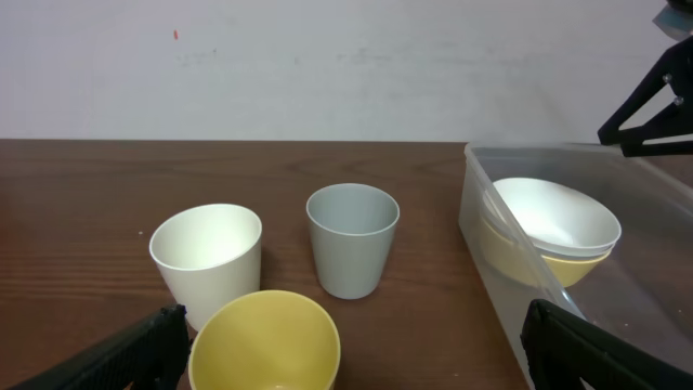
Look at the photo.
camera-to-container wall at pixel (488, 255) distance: 0.308 meters
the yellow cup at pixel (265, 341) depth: 0.225 meters
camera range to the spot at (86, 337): 0.271 meters
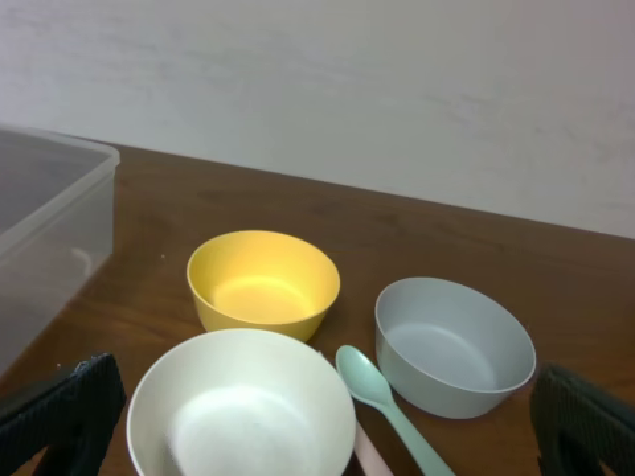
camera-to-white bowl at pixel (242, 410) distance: 0.279 meters
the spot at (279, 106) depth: 0.540 meters
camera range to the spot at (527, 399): 0.330 meters
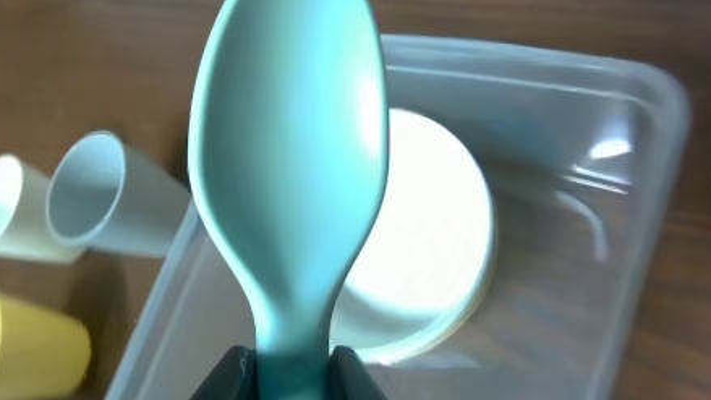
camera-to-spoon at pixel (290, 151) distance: 0.095 meters
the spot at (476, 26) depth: 0.333 meters
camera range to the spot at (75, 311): 0.408 meters
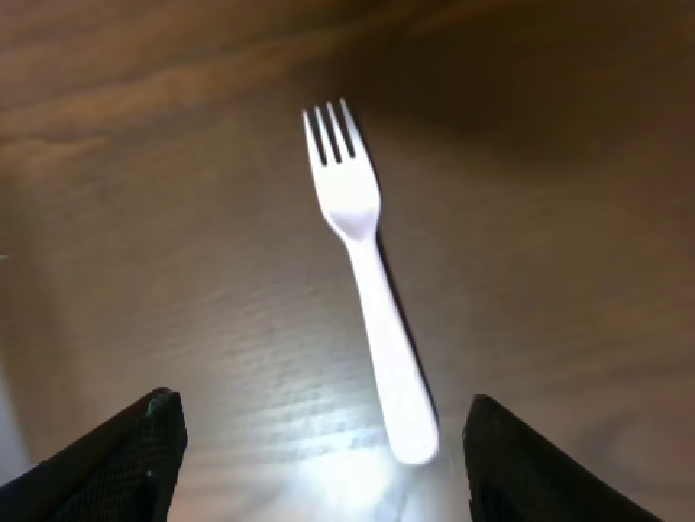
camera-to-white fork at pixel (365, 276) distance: 0.207 meters
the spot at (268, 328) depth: 0.215 meters
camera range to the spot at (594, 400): 0.212 meters
